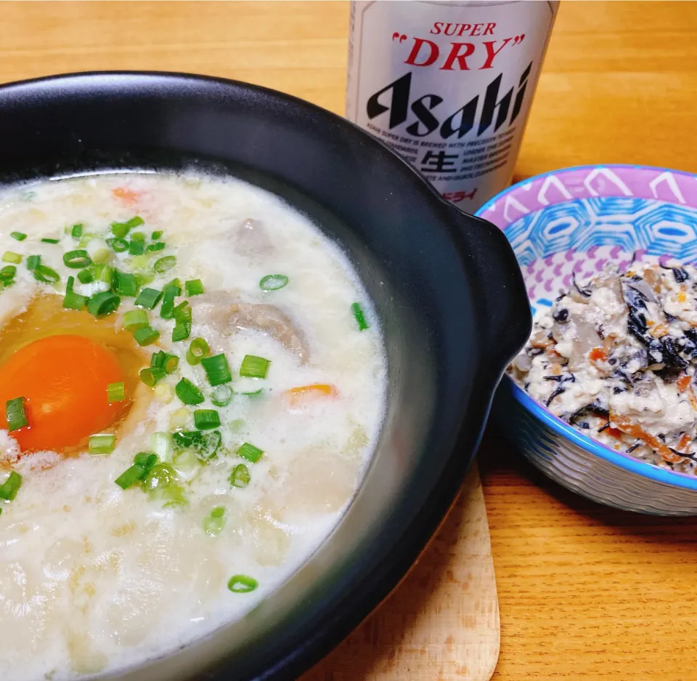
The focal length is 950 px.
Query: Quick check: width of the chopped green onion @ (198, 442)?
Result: Probably around 0.8 cm.
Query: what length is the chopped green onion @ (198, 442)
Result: Somewhere around 1.4 cm.
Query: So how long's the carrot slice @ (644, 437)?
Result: Roughly 2.6 cm at its longest.
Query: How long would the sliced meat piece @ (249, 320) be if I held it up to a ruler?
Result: I make the sliced meat piece @ (249, 320) about 4.1 cm.
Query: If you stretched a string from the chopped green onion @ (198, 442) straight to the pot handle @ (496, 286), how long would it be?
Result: About 10.0 cm apart.
